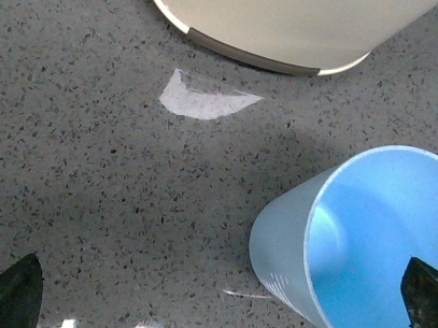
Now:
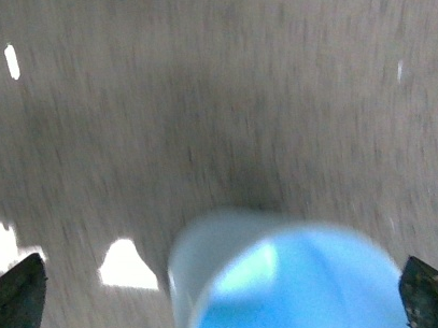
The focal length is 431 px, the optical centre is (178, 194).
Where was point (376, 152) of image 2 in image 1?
out of view
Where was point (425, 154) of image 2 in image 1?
out of view
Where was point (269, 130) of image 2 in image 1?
out of view
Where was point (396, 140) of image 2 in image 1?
out of view
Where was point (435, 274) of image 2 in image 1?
on the gripper
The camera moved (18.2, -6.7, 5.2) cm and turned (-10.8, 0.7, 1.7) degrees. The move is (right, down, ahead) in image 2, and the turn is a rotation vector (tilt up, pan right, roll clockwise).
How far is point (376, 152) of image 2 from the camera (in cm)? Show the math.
Same point in image 1: out of view, so can't triangulate
Depth by eye ~ 21.6 cm
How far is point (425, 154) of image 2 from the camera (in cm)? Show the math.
Same point in image 1: out of view, so can't triangulate
Depth by eye ~ 22.2 cm
